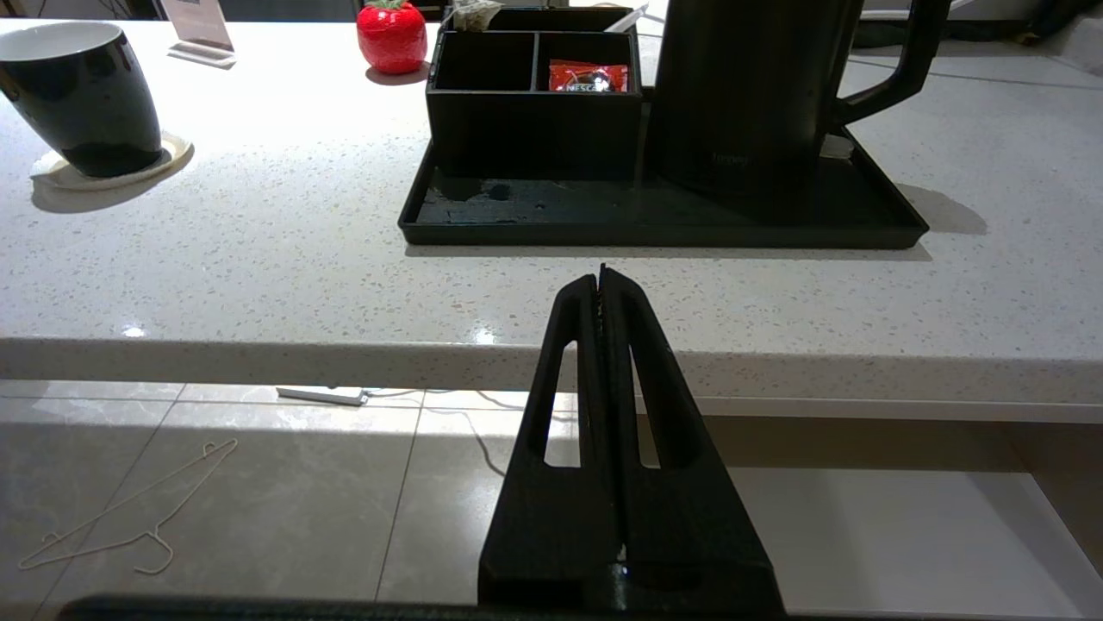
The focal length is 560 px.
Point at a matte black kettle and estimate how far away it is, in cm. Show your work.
Pixel: (748, 109)
Endpoints: (653, 97), (908, 97)
Size in pixels = 908 - 653 = 255 px
Real size ~ 17.7 cm
Depth = focal length * real size / size in pixels = 560 * 17.7 / 255 = 38.9 cm
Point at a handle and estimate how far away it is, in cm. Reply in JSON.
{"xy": [882, 96], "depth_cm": 39.3}
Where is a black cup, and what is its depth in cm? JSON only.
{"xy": [74, 87], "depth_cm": 39.6}
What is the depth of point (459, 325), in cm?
31.8
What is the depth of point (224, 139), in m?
0.47
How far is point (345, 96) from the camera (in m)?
0.54
